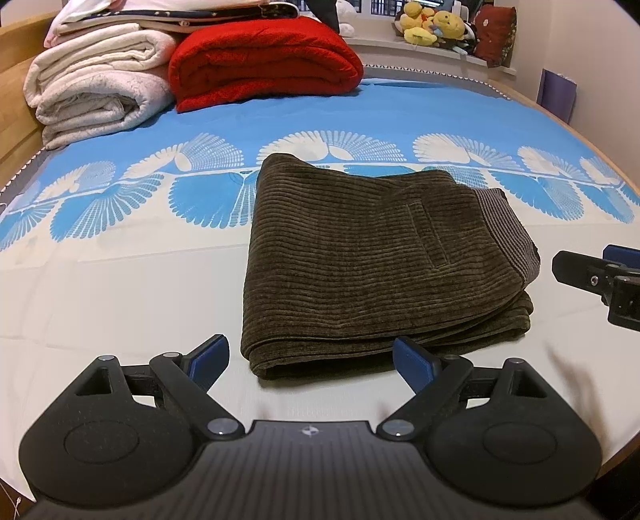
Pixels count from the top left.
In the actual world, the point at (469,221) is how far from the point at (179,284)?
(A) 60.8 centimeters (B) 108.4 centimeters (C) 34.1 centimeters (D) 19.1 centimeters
C
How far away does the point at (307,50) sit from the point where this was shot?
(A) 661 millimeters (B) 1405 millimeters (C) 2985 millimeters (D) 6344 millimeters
A
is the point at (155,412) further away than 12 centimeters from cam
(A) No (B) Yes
A
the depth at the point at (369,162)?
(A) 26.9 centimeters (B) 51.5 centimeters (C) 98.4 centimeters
B
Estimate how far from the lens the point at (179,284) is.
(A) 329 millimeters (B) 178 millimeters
A
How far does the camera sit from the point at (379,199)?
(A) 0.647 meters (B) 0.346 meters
B
